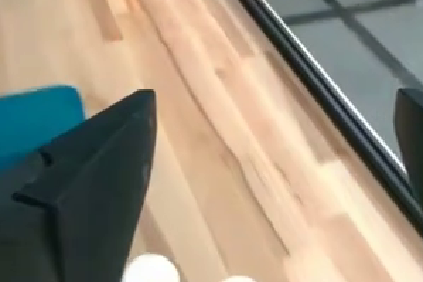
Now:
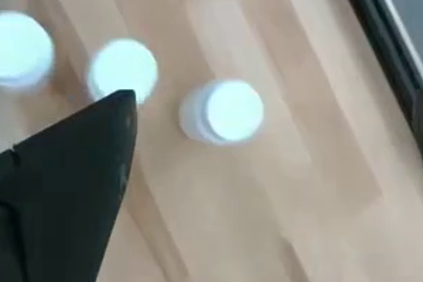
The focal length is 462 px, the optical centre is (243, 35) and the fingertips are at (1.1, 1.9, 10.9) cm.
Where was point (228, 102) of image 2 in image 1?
out of view
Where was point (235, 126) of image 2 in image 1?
out of view
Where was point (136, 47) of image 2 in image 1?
[247, 280]
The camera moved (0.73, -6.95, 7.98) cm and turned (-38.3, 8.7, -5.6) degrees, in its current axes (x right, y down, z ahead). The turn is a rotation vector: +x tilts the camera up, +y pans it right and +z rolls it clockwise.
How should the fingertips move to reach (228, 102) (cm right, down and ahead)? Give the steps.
Same point in image 1: out of view, so can't triangulate
Depth ≈ 27.3 cm
Right of the camera = (x - centre x) × depth / focal length = (228 - 243) × 27.3 / 462 = -0.9 cm
Down from the camera = (y - centre y) × depth / focal length = (102 - 35) × 27.3 / 462 = 4.0 cm
From the fingertips = (right, down, depth) - fingertips = (-0.9, 4.0, 27.3) - (1.1, 1.9, 10.9) = (-2.0, 2.1, 16.4) cm
Between the fingers? no
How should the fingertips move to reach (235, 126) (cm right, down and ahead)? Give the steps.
Same point in image 1: out of view, so can't triangulate
Depth ≈ 27.1 cm
Right of the camera = (x - centre x) × depth / focal length = (235 - 243) × 27.1 / 462 = -0.5 cm
Down from the camera = (y - centre y) × depth / focal length = (126 - 35) × 27.1 / 462 = 5.3 cm
From the fingertips = (right, down, depth) - fingertips = (-0.5, 5.3, 27.1) - (1.1, 1.9, 10.9) = (-1.6, 3.4, 16.2) cm
Between the fingers? no
